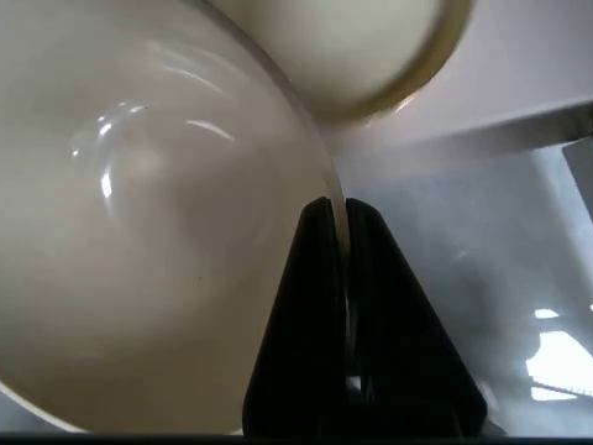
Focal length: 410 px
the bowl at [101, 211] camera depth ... 19.4cm
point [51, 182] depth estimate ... 18.3cm
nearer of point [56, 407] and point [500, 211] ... point [56, 407]
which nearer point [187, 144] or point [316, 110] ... point [187, 144]
